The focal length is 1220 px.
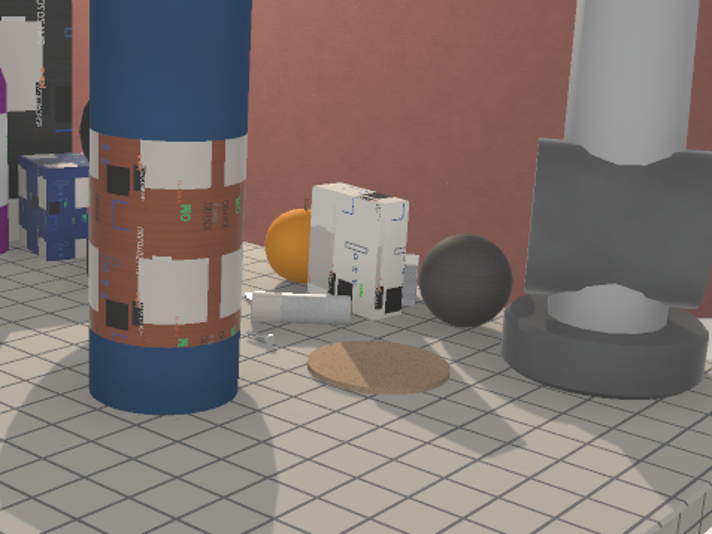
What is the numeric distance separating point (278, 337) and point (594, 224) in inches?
8.98

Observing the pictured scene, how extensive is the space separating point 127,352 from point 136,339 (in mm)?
10

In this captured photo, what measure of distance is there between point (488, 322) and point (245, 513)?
362 mm

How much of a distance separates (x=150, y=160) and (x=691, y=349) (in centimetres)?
35.3

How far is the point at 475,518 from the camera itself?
58.2 centimetres

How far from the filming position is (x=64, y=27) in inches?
40.30

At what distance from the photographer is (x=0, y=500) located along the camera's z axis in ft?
1.865

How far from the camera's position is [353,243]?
884 mm

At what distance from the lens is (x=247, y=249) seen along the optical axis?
41.73 inches

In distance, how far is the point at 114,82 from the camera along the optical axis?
642 mm

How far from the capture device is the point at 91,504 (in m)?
0.570

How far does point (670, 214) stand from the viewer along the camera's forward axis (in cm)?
73.6

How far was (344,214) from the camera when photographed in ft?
2.910

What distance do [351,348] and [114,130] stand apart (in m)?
0.237

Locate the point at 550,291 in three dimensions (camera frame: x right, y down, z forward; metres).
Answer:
(0.124, 0.016, 0.783)

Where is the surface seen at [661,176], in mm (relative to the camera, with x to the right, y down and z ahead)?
(185, -55, 744)

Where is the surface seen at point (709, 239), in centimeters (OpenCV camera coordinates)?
(21.1, -1.6, 73.3)

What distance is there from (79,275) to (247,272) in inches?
5.24
